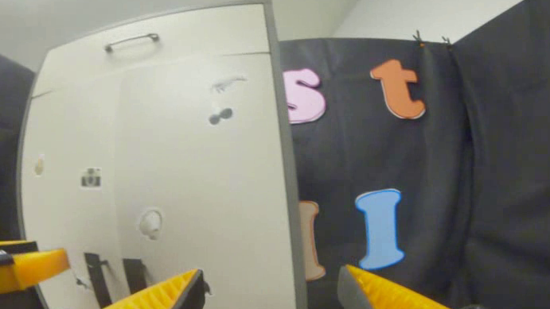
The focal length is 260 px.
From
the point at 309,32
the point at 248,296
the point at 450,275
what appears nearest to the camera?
the point at 248,296

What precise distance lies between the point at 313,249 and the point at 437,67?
0.943 m

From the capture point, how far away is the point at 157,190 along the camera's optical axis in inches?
12.25

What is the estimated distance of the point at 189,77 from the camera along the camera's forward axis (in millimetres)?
359

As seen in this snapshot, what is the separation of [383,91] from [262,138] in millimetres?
684

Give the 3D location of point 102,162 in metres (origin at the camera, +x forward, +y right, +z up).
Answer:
(0.316, -0.256, -0.010)

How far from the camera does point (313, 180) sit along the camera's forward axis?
777 mm

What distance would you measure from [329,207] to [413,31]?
3.460 ft

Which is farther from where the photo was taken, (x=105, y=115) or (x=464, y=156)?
(x=464, y=156)

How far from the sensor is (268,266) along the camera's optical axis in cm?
30.9

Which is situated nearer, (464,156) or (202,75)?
(202,75)

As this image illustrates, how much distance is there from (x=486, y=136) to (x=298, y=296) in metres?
0.883

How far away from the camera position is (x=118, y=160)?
1.043 feet

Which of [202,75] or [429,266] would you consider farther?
[429,266]

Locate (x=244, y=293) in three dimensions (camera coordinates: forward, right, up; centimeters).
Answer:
(29.6, -4.1, -21.4)

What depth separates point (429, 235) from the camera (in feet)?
2.265

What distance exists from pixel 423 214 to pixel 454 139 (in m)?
0.334

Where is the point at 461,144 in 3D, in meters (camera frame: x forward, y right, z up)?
(0.750, 0.679, 0.052)

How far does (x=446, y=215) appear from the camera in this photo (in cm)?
69.3

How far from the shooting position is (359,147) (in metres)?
0.790

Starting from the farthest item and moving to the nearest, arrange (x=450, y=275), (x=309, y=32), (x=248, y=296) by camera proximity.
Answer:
(x=309, y=32) > (x=450, y=275) > (x=248, y=296)

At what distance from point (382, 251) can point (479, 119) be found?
659 mm

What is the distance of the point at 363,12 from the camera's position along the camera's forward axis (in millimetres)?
1768
